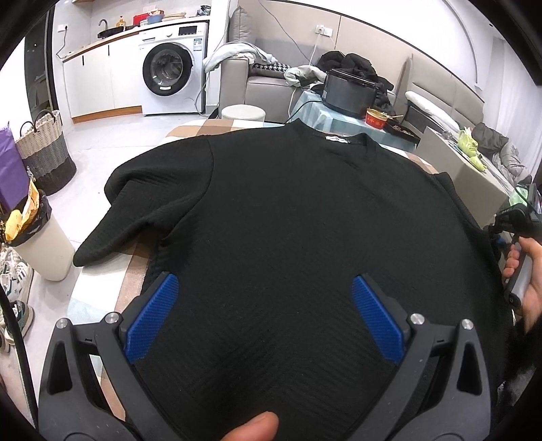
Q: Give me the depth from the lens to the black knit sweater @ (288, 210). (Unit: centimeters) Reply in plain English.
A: Roughly 23.7 centimetres.
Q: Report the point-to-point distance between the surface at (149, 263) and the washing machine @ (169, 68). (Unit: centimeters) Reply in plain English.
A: Around 180.1 centimetres.
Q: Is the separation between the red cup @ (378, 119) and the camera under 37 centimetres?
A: no
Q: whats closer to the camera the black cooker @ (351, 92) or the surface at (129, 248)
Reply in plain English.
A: The surface at (129, 248) sits closer.
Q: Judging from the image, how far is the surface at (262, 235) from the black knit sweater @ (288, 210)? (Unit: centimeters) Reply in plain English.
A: It comes to 4.8 centimetres.
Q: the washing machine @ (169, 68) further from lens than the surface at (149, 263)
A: yes
